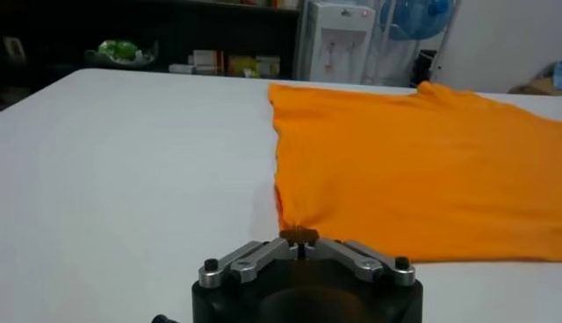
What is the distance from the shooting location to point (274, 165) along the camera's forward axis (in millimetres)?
356

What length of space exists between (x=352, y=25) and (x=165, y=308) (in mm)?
1531

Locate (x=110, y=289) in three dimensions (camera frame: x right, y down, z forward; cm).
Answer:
(-12.6, 9.1, 20.7)

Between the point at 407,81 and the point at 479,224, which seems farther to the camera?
the point at 407,81

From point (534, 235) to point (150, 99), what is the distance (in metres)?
0.551

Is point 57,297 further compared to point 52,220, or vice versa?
point 52,220

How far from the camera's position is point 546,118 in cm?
56.4

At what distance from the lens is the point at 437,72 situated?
2014 millimetres

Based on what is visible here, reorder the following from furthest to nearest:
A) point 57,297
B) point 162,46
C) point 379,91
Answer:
point 162,46
point 379,91
point 57,297

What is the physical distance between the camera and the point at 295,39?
69.75 inches

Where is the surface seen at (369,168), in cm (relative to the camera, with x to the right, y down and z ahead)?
(10.7, 0.5, 36.0)

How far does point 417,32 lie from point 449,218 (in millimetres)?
1473

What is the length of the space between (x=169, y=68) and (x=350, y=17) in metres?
1.032

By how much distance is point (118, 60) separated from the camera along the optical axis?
5.107 feet

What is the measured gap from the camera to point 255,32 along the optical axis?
176.4 centimetres

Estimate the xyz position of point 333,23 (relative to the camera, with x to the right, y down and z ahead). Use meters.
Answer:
(0.246, -0.699, 1.423)

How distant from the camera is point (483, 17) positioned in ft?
5.990

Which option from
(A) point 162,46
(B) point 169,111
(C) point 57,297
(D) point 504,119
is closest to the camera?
(C) point 57,297

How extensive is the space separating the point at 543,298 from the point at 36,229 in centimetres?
42.3

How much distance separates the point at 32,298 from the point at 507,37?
255.8cm

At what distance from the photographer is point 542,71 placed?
2.040 metres

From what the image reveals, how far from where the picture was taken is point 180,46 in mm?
1782

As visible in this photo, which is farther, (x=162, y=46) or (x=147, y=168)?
(x=162, y=46)
